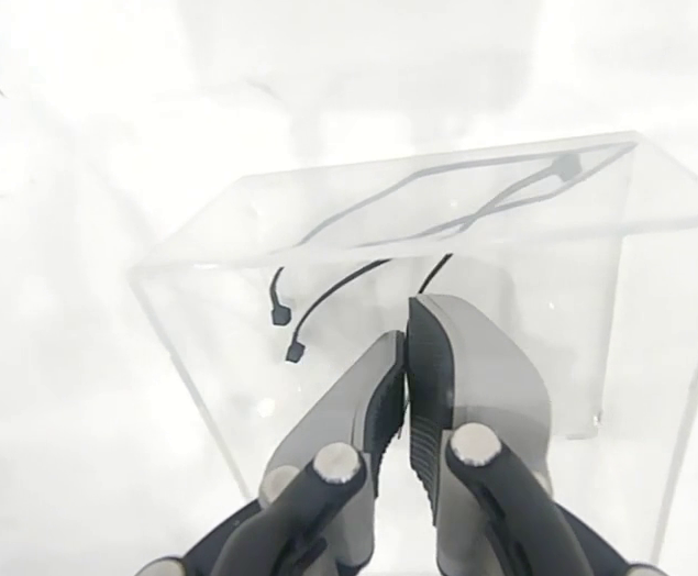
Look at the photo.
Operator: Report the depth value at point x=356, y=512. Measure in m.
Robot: about 0.080 m
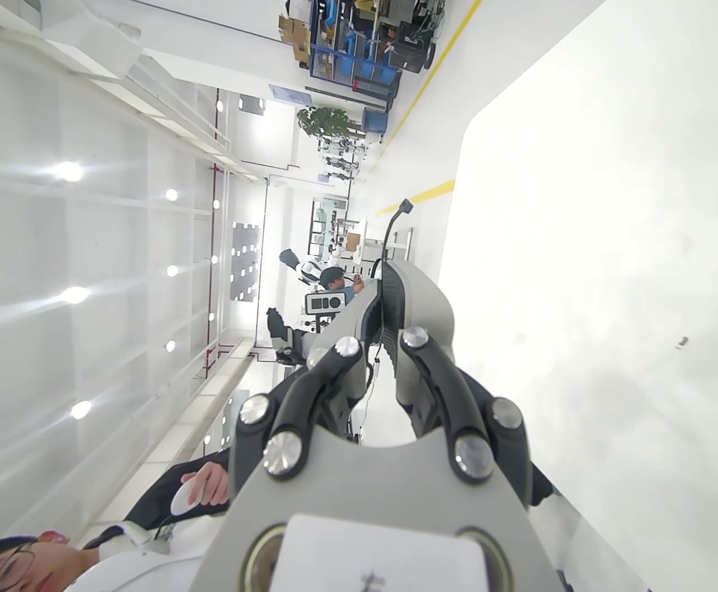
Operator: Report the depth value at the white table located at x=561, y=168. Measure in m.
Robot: about 0.342 m
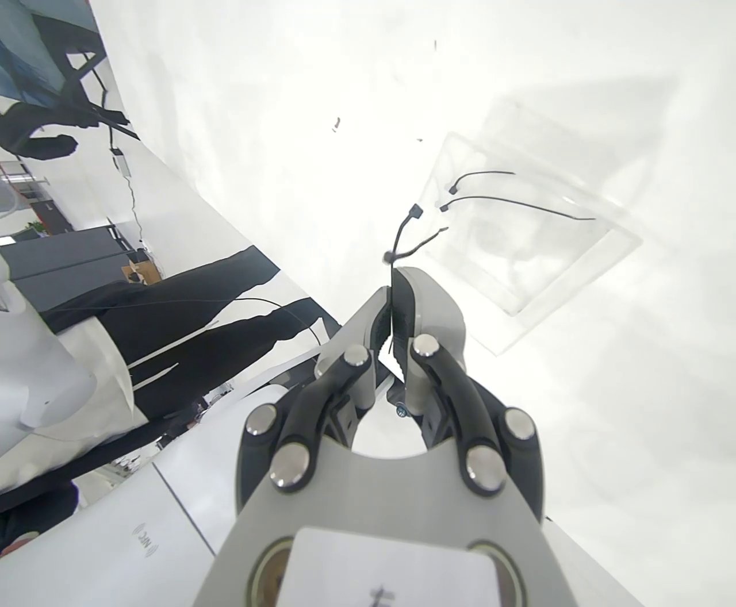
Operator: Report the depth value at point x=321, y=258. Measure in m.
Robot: about 0.286 m
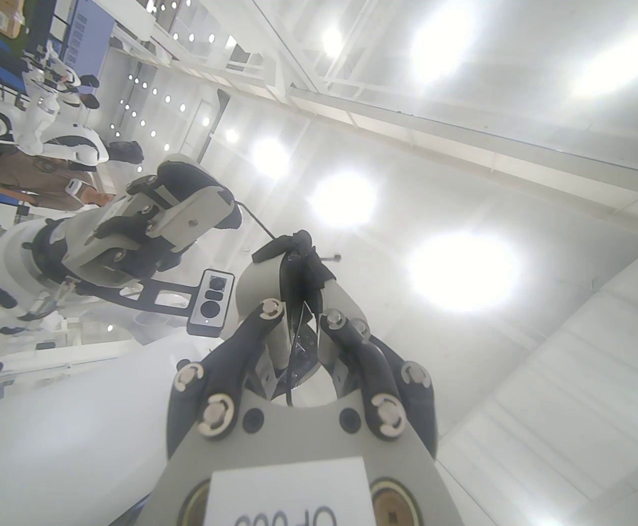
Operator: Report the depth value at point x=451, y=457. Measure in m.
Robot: about 3.517 m
